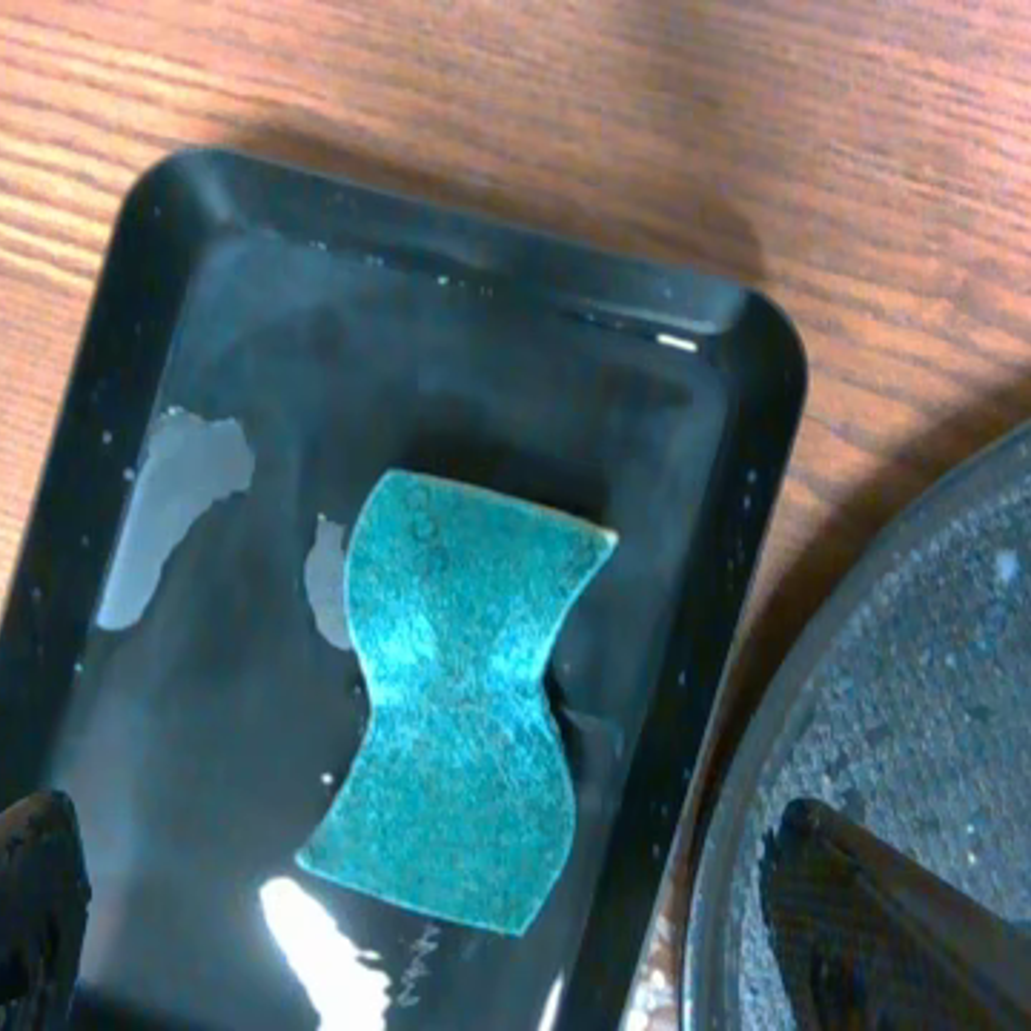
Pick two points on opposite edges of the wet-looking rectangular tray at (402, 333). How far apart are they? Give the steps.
Physical size ~ 19.0 cm
Opposite edges: (23, 544), (703, 738)
Size in pixels = sqrt((703 - 23)**2 + (738 - 544)**2) = 707 px
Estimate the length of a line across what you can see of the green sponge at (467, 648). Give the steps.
Physical size ~ 11.4 cm
Opposite edges: (425, 911), (492, 493)
Size in pixels = sqrt((492 - 425)**2 + (911 - 493)**2) = 423 px
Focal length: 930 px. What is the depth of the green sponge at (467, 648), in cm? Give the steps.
Depth = focal length * physical size / size in pixels = 930 * 11.4 / 423 = 25.1 cm
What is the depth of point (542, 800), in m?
0.25
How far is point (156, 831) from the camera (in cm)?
28.3
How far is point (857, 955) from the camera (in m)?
0.08
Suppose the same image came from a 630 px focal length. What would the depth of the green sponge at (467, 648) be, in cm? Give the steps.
Depth = focal length * physical size / size in pixels = 630 * 11.4 / 423 = 17.0 cm
